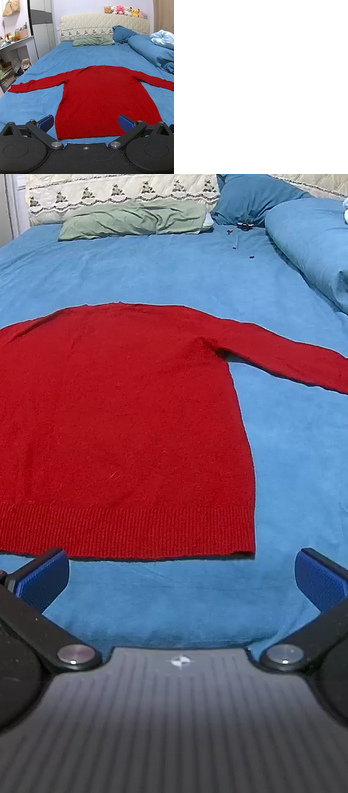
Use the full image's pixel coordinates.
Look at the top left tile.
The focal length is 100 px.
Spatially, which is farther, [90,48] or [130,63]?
[90,48]

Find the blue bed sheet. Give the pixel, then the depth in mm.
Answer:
[73, 59], 909 mm

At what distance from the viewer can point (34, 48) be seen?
1117 millimetres

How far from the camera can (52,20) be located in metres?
1.59

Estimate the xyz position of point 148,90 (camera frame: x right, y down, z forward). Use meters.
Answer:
(0.322, 0.017, 0.452)

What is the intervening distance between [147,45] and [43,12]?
1.64 meters

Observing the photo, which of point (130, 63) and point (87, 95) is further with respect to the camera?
point (130, 63)

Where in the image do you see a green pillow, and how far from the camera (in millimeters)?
(92, 41), 1393 millimeters

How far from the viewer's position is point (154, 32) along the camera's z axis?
47.43 inches

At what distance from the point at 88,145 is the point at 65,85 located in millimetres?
456

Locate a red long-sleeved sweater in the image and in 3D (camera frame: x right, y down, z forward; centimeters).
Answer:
[100,96], at (5.6, 3.9, 40.1)

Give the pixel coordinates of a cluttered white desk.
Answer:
(3,53)

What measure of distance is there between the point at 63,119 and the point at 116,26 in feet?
6.02

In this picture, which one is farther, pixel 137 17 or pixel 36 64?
pixel 137 17

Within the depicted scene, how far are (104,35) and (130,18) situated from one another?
71.7 cm

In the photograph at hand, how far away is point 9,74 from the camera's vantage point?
100.8 cm

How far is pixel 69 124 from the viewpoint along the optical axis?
0.29 metres

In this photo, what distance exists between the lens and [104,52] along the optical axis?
3.434 feet

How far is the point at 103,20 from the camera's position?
1.51 meters

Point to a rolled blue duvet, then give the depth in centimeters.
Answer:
[159, 56], 64.3 centimeters

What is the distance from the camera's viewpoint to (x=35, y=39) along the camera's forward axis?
1.12 metres

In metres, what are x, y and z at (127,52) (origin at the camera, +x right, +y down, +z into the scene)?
(0.476, -0.404, 1.045)
